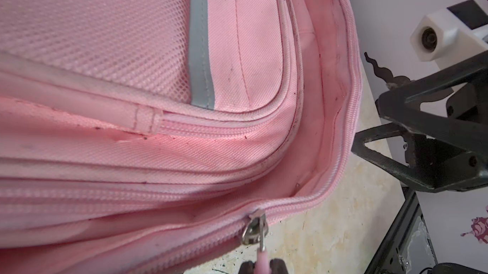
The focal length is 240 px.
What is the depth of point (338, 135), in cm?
14.2
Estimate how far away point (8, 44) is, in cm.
6.8
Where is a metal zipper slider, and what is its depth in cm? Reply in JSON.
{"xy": [254, 231], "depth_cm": 9.8}
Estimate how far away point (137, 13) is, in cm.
9.8
